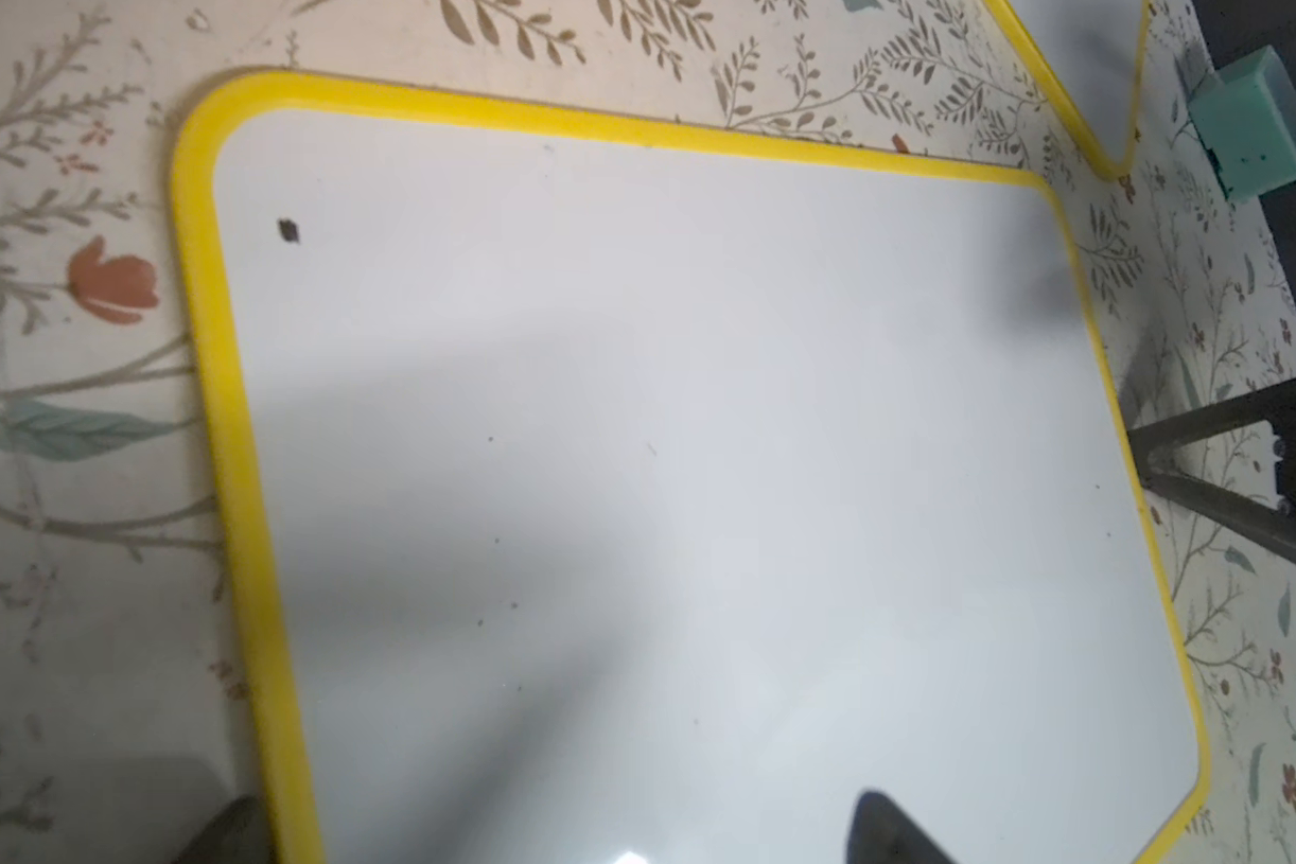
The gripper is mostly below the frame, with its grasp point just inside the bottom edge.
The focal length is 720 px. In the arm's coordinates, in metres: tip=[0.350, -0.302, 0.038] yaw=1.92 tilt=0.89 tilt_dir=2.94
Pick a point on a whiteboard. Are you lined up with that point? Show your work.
Whiteboard: at (678, 492)
Where the gripper would land if lowered straight down: (474, 797)
Gap right in the picture ~ 0.044 m
Gap up in the picture ~ 0.050 m
Picture right, in the arm's axes = (cos(yaw), sin(yaw)) = (cos(1.92), sin(1.92)) = (-0.342, 0.940)
Picture up, in the arm's axes = (-sin(yaw), cos(yaw)) = (-0.940, -0.342)
Move = gap right * picture right + gap up * picture up = 0.044 * (-0.342, 0.940) + 0.050 * (-0.940, -0.342) = (-0.062, 0.024) m
New position = tip + move = (0.350, -0.302) + (-0.062, 0.024) = (0.288, -0.278) m
Distance to move = sqrt((-0.062)**2 + 0.024**2) = 0.066 m
Lined up (within 0.02 m)? 0.066 >= 0.02, so no
